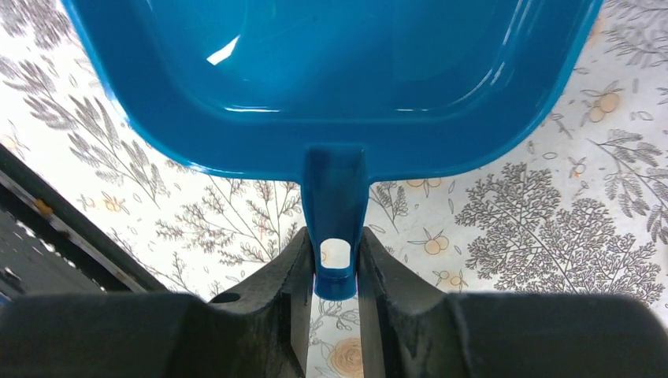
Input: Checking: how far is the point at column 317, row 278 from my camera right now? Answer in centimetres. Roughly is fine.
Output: 14 centimetres
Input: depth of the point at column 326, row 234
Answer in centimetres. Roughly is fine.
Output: 12 centimetres
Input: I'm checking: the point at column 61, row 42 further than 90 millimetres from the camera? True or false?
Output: true
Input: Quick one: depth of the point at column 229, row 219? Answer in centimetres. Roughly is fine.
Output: 21 centimetres
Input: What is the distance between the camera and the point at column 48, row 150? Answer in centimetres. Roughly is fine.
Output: 20 centimetres
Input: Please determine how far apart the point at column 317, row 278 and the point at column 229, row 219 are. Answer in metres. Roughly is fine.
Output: 0.09 metres
